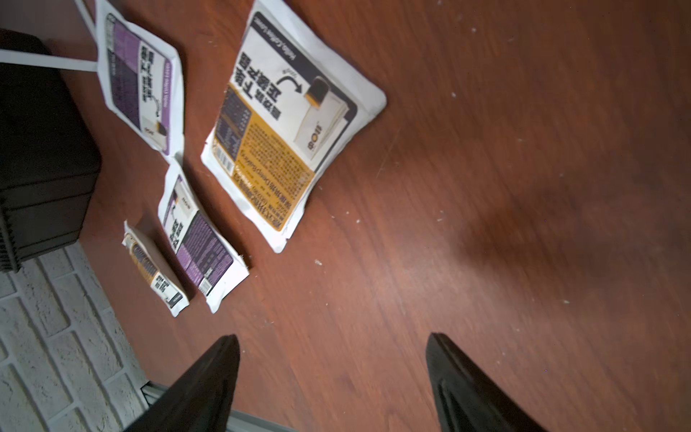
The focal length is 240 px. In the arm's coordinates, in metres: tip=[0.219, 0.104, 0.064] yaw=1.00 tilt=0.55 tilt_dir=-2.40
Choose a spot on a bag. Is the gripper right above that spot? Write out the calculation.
Bag: at (301, 101)
Going straight down, the gripper lands at: (385, 276)
Offset right in the picture ≈ -0.051 m
Offset up in the picture ≈ 0.089 m
Picture right, in the arm's axes = (cos(yaw), sin(yaw)) = (cos(1.00), sin(1.00)) = (0.540, 0.841)
Picture up, in the arm's axes = (-sin(yaw), cos(yaw)) = (-0.841, 0.540)
Move = offset right × picture right + offset up × picture up = -0.051 × (0.540, 0.841) + 0.089 × (-0.841, 0.540) = (-0.102, 0.005) m
New position = tip + move = (0.219, 0.104) + (-0.102, 0.005) = (0.117, 0.109) m
Distance to move = √((-0.102)² + 0.005²) = 0.102 m
Lined up (within 0.02 m)? 0.102 ≥ 0.02, so no
